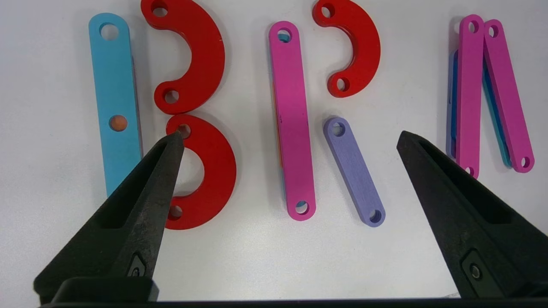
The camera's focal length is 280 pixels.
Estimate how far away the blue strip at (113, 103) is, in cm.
15.1
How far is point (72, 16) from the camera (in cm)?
15.9
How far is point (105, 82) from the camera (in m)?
0.15
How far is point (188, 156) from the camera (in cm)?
17.8
